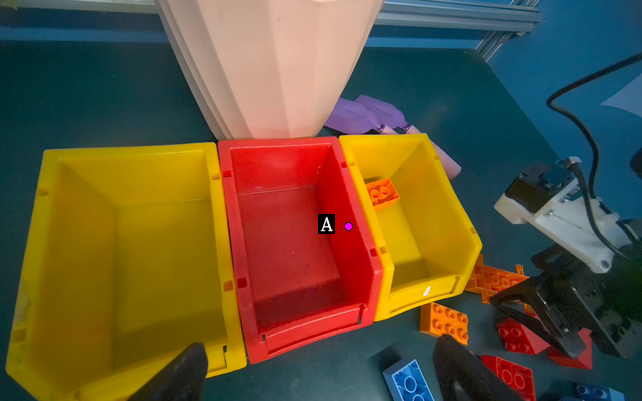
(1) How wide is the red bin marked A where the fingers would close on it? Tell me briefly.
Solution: About 11.9 centimetres, judging by the image.
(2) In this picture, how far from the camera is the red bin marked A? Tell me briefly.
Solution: Depth: 22.5 centimetres.
